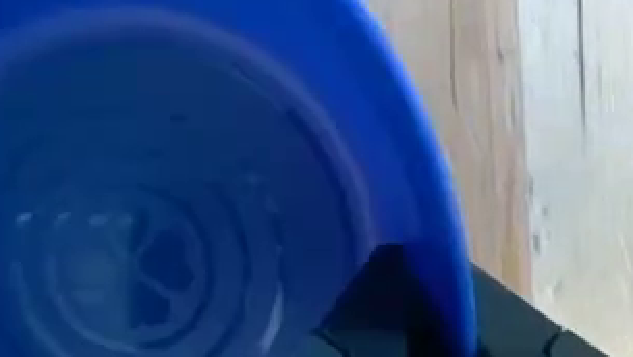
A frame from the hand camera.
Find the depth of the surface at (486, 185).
It's about 12.0 cm away.

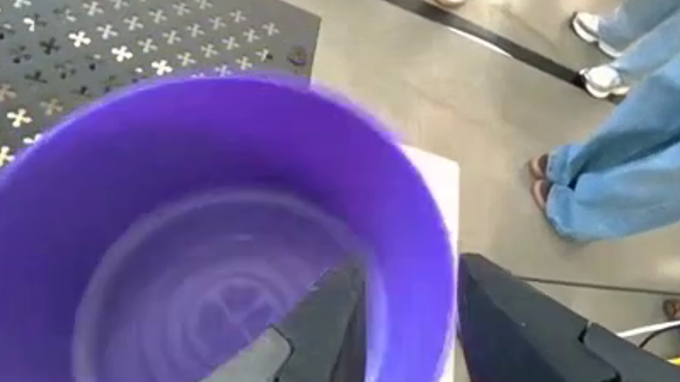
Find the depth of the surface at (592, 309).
It's about 162.4 cm away.

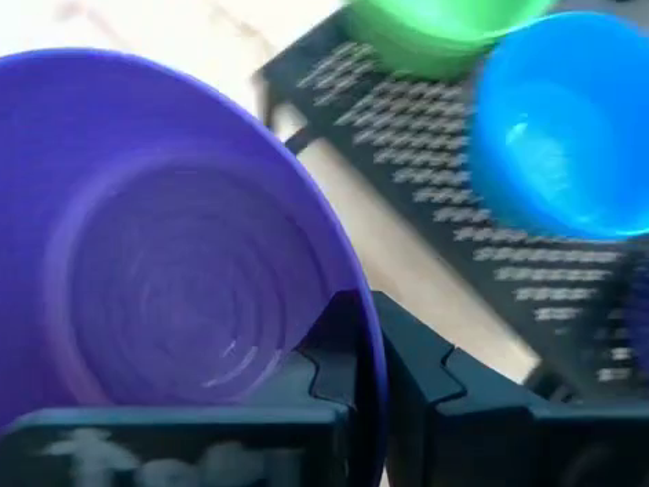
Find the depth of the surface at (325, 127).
It's about 25.9 cm away.

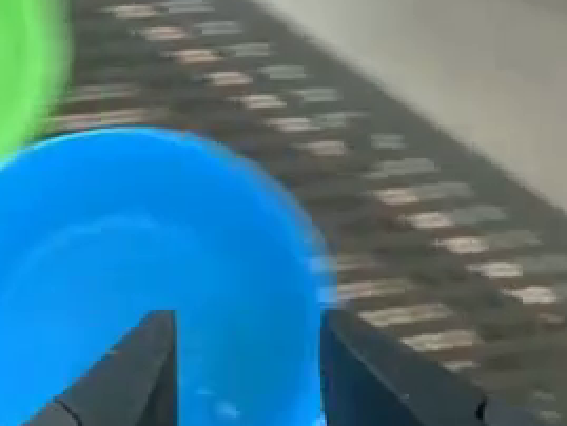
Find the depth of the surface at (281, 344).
It's about 21.0 cm away.

